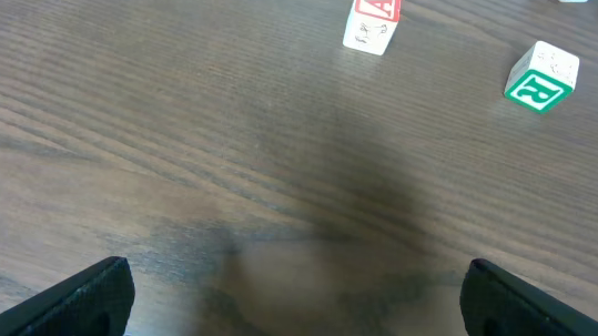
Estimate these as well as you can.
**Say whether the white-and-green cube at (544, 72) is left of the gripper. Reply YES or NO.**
NO

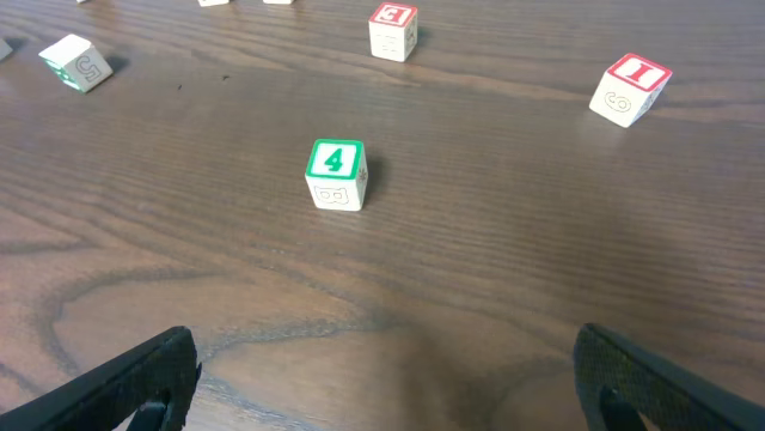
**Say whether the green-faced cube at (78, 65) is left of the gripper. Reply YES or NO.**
YES

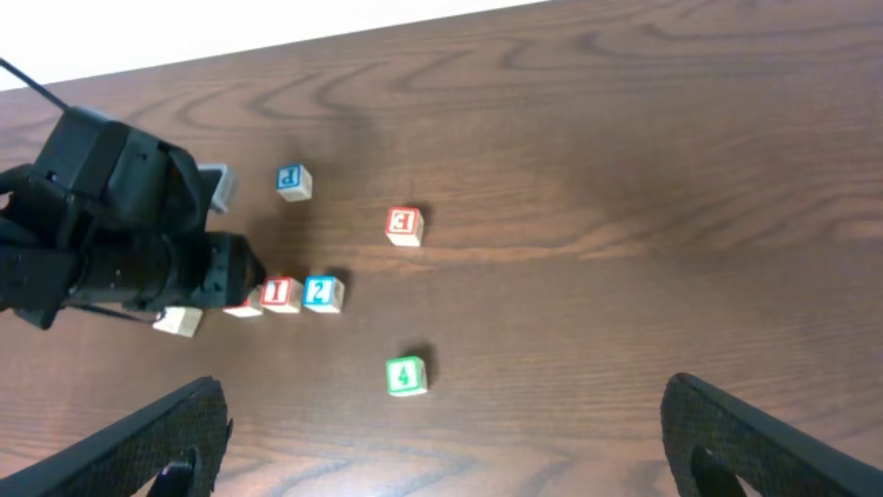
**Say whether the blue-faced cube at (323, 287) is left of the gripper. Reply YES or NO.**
YES

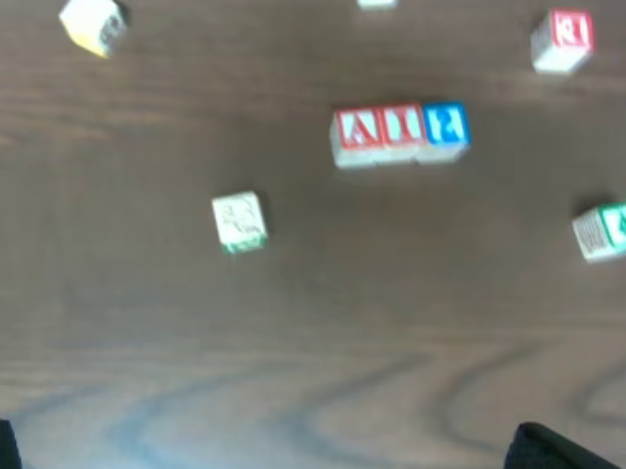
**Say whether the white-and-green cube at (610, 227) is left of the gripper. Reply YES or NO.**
NO

